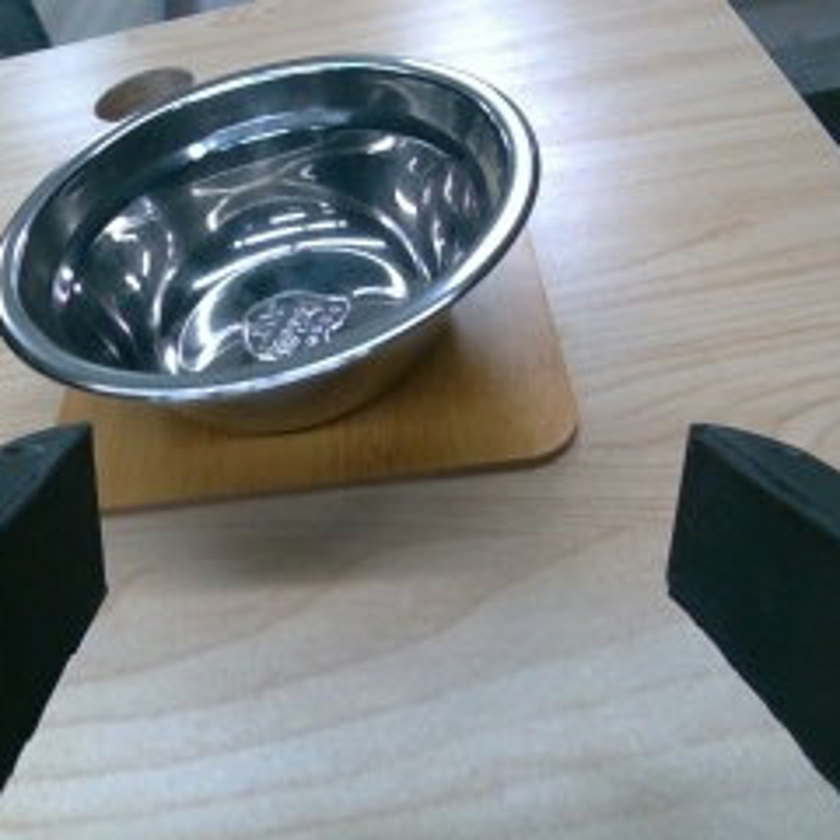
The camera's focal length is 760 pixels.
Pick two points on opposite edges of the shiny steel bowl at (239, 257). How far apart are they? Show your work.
Actual size ≈ 12.4 cm
Edges: (35, 367), (523, 123)
Apparent size = √((523 − 35)² + (367 − 123)²) = 546 px
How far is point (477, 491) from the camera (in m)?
0.18
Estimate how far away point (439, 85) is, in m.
0.20
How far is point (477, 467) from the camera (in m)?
0.18
